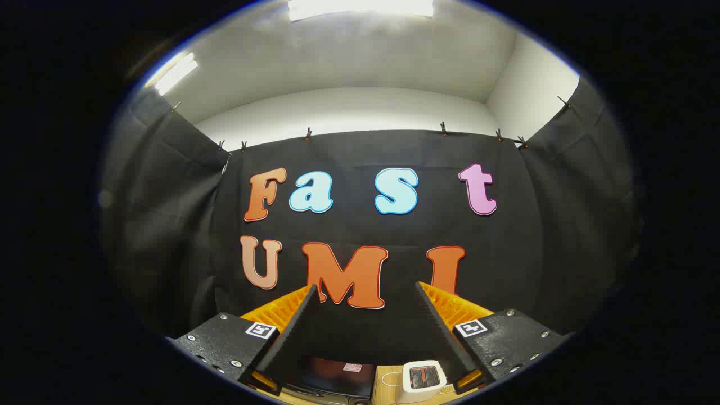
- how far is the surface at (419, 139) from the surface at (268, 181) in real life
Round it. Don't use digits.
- thirty-two inches
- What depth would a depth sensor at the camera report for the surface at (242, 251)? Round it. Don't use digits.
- thirty-one inches
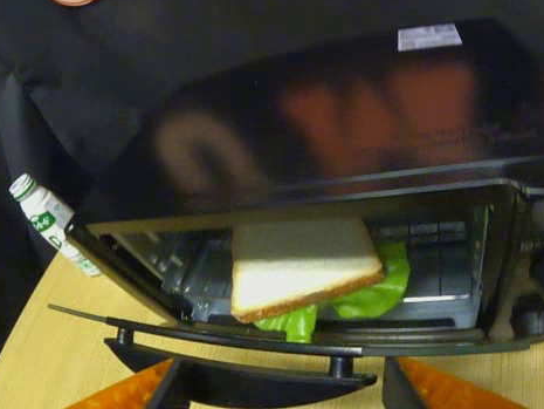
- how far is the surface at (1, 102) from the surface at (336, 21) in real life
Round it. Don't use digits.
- thirty-three inches
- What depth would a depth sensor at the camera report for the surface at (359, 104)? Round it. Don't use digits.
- eight inches
